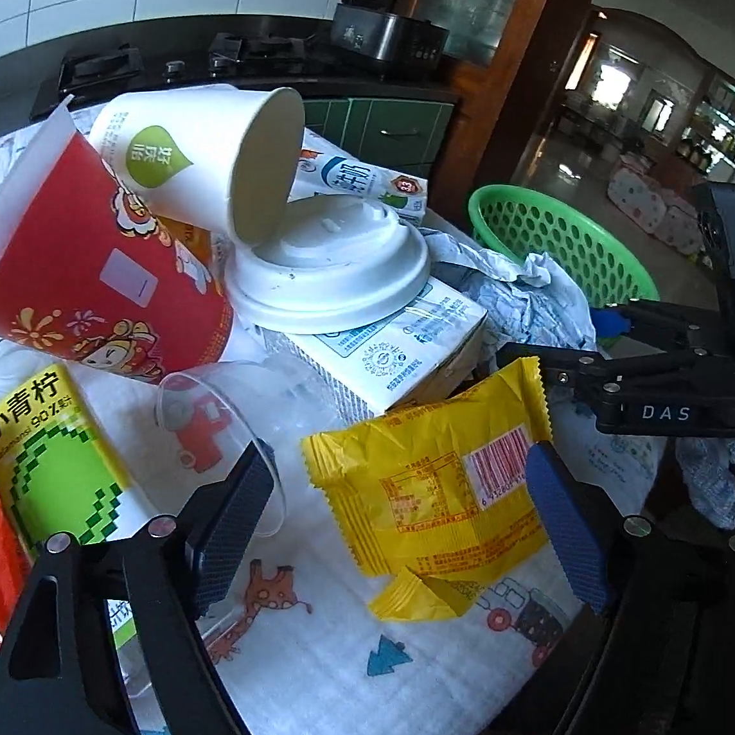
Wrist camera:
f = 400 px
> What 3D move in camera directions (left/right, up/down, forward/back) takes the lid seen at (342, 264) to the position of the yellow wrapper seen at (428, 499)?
0.031 m right, 0.080 m down, 0.026 m back
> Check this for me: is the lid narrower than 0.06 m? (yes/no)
No
